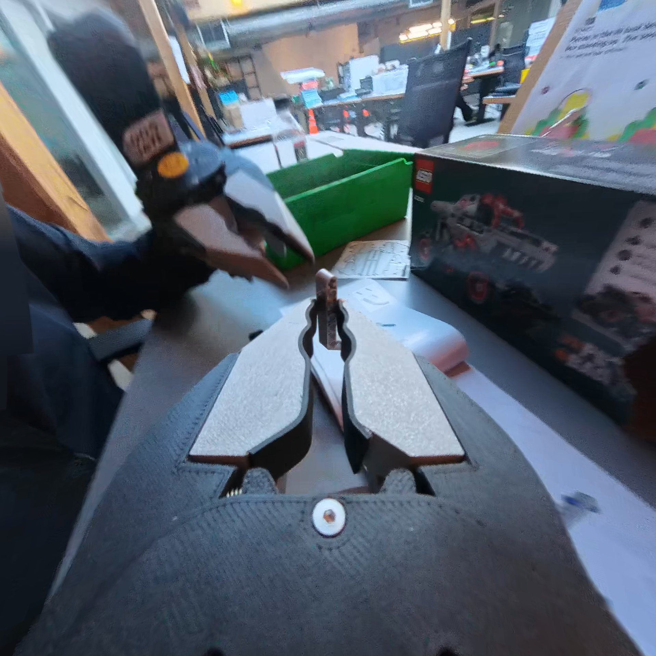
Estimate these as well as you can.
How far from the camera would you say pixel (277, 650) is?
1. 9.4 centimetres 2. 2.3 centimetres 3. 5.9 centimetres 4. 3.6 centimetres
4.
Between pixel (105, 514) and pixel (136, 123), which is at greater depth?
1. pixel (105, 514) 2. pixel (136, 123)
2.
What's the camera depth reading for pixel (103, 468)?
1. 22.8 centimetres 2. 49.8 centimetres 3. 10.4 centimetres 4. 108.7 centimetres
1.
